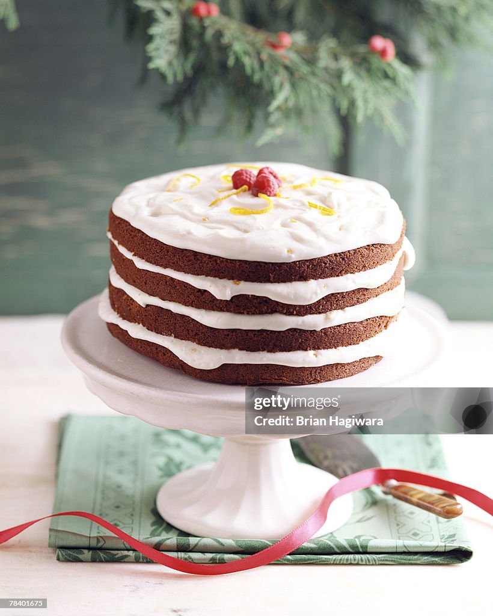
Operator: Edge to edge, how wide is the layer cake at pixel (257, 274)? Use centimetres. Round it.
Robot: 19 cm
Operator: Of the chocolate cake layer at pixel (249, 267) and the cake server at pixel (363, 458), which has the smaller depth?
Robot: The chocolate cake layer
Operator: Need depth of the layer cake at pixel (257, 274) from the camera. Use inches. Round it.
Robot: 30 in
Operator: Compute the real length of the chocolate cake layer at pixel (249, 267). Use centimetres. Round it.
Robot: 17 cm
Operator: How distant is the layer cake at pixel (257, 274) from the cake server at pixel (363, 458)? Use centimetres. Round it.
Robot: 26 cm
